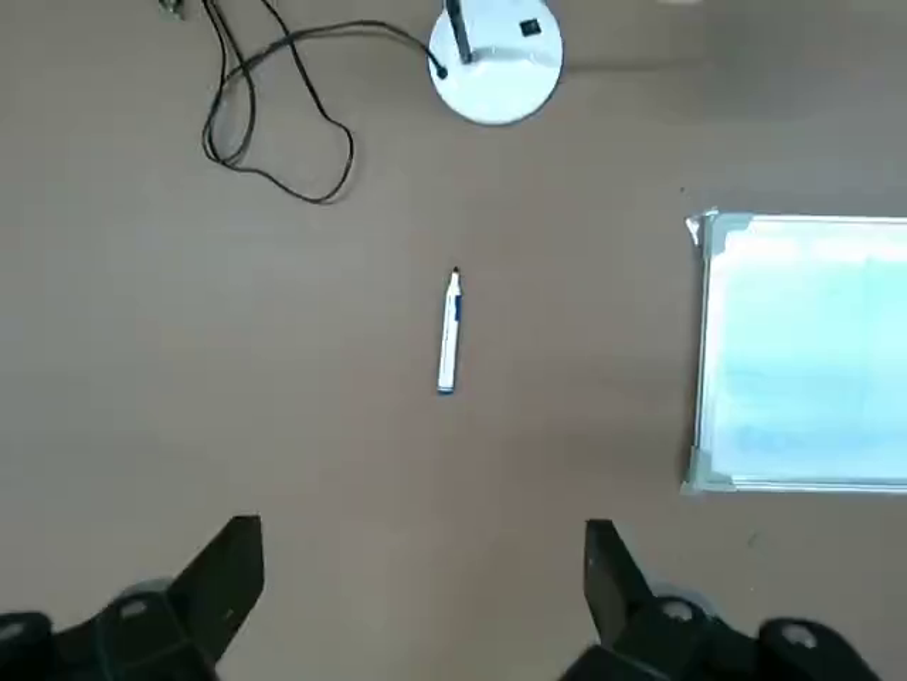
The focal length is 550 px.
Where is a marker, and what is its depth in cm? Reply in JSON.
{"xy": [449, 331], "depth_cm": 59.4}
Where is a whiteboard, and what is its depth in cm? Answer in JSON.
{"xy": [808, 352], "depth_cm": 58.1}
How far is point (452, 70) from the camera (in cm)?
57.2
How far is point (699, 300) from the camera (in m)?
0.590
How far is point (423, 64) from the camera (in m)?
0.580
